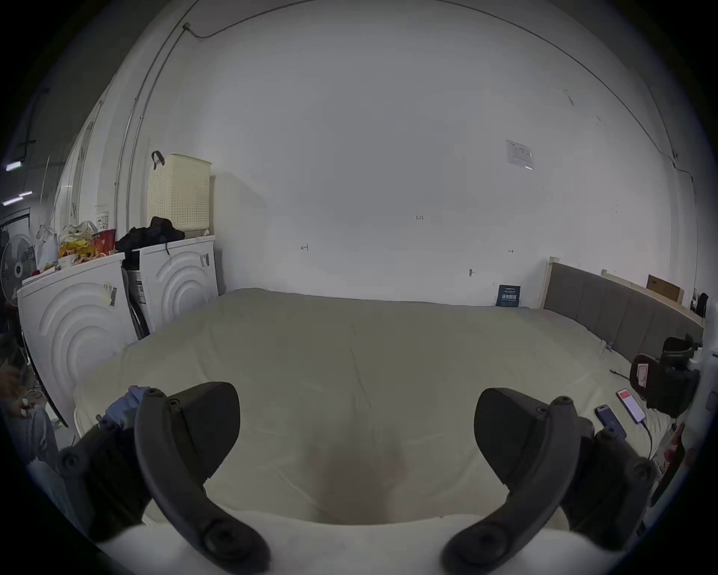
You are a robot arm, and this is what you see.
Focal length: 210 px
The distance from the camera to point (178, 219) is 841 mm.
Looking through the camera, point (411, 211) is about 1085 mm away.
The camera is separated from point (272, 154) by 1052 mm.
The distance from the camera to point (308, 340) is 686 mm.
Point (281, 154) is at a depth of 1050 mm.
